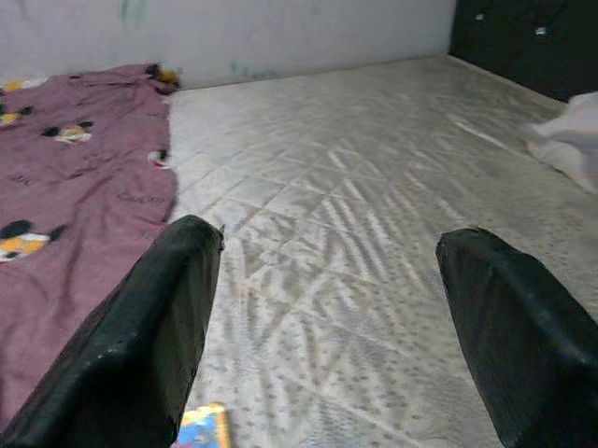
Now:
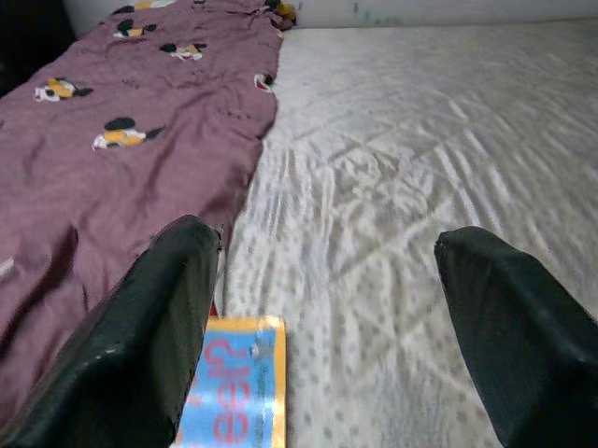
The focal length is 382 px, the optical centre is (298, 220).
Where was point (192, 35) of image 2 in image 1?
[75, 114]
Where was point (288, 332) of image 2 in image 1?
[227, 410]
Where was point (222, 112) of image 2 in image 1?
[123, 198]
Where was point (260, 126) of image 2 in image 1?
[164, 208]
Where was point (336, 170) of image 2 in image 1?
[243, 240]
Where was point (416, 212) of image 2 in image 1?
[315, 268]
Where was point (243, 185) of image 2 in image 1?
hidden
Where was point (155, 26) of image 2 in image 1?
[31, 108]
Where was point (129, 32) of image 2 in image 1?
[3, 118]
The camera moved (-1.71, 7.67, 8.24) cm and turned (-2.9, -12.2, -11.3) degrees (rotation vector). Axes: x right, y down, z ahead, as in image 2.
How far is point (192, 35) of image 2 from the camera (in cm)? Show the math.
Same point in image 1: (75, 114)
Lens distortion: small
Without the rotation = (75, 114) rotated by (2.9, 12.2, 11.3) degrees = (194, 72)
Parallax in y = 72 − 35 = 37 px
Pixels from centre = 72 − 220 = -148 px
Depth = (focal length × move down − pixels from centre × move ahead) / parallax = (382 × 7.67 − (-148) × 8.24) / 37 = (2929.94 − (-1219.52)) / 37 = 4149.46 / 37 = 112.1 cm
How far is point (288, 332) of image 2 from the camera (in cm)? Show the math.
Same point in image 1: (227, 410)
Lens distortion: small
Without the rotation = (227, 410) rotated by (2.9, 12.2, 11.3) degrees = (277, 373)
Parallax in y = 373 − 332 = 41 px
Pixels from centre = 373 − 220 = 153 px
Depth = (focal length × move down − pixels from centre × move ahead) / parallax = (382 × 7.67 − 153 × 8.24) / 41 = (2929.94 − 1260.72) / 41 = 1669.22 / 41 = 40.7 cm
